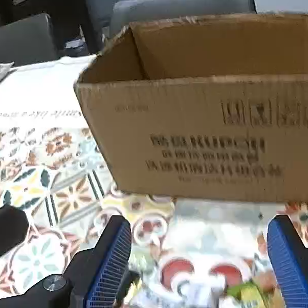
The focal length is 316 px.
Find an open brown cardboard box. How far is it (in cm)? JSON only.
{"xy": [215, 137], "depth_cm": 26.8}
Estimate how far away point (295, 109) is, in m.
0.231
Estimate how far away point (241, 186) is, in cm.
30.6
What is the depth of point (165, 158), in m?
0.301
